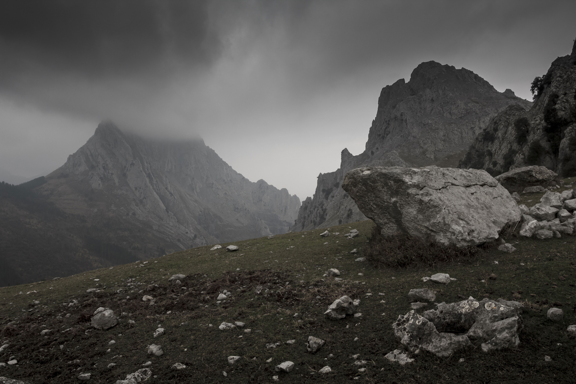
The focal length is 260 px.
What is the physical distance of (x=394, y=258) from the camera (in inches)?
514

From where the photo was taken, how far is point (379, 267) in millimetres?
13352

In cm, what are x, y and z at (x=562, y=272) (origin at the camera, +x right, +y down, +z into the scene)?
(913, 269, 860)

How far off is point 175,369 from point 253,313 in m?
3.26

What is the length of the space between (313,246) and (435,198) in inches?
404

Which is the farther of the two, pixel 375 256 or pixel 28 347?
pixel 375 256

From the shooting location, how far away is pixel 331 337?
7.30 metres

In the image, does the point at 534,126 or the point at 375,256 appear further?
the point at 534,126

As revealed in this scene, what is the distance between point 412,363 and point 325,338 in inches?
93.9

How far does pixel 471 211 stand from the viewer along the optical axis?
14367 millimetres

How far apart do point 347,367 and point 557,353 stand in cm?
411

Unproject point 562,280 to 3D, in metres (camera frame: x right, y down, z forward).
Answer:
(8.60, 2.76, 8.09)

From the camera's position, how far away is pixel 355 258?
52.4ft

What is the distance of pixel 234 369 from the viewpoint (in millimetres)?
6445

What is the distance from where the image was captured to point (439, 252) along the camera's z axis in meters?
12.6

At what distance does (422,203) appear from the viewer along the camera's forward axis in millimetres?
14039

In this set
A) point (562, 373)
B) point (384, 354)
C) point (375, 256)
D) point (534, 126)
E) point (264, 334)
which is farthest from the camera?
point (534, 126)

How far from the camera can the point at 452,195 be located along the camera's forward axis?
48.6 ft

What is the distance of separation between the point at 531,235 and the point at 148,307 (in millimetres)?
19143

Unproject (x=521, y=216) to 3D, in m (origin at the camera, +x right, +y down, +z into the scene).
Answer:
(14.17, 1.49, 15.69)

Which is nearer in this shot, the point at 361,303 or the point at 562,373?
the point at 562,373

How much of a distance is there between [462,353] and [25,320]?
53.7 ft

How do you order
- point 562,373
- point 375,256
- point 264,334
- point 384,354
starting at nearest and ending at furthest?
point 562,373 < point 384,354 < point 264,334 < point 375,256
